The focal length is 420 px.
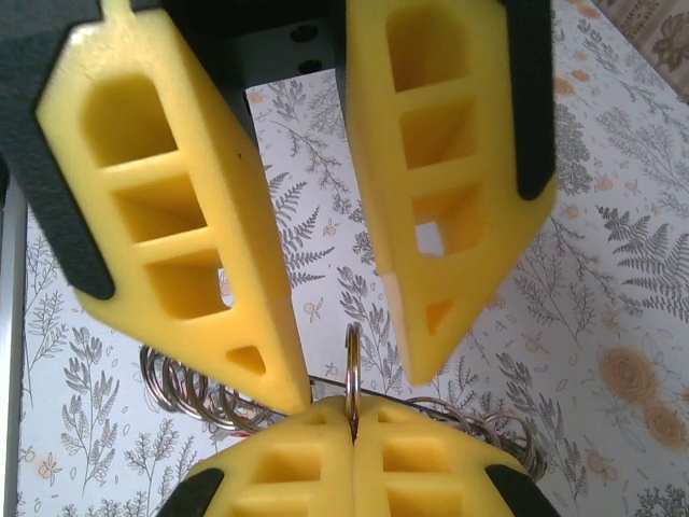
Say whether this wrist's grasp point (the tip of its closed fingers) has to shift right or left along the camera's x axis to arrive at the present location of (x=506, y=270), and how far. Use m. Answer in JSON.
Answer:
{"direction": "right", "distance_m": 0.024}

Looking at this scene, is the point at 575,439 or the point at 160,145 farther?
the point at 575,439

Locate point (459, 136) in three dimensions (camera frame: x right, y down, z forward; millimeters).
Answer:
(17, -19, 66)

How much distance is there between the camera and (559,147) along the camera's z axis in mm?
442

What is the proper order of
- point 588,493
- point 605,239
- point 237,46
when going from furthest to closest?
point 605,239
point 588,493
point 237,46

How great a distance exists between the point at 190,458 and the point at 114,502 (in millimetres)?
49

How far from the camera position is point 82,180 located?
0.056 meters

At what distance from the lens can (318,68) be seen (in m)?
0.111

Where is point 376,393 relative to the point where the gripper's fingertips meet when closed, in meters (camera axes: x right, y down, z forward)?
(0.020, 0.063, 0.213)

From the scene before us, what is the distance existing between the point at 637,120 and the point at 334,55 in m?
0.510

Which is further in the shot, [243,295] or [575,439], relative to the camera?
[575,439]

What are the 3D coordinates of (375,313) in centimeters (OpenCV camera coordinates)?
(2.2, 4.4, 33.3)

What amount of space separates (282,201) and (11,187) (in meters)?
0.232

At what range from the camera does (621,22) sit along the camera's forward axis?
58.5 cm

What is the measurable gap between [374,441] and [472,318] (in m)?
0.026

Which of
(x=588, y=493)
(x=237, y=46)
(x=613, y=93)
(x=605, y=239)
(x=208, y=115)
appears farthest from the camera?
(x=613, y=93)

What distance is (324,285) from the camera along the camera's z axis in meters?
0.341

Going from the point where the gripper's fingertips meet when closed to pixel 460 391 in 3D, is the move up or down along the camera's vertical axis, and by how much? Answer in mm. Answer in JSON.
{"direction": "down", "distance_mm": 63}

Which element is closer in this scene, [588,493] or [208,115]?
[208,115]

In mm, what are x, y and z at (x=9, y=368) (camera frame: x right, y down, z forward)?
(-234, 77, 287)

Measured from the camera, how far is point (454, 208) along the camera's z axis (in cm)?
7.4

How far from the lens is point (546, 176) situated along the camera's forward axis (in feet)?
0.202

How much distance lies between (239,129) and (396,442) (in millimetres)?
68

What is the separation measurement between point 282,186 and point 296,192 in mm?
14

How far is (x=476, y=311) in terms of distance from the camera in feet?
0.222

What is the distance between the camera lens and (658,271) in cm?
37.8

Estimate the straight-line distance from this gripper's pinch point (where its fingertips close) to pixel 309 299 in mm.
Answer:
243
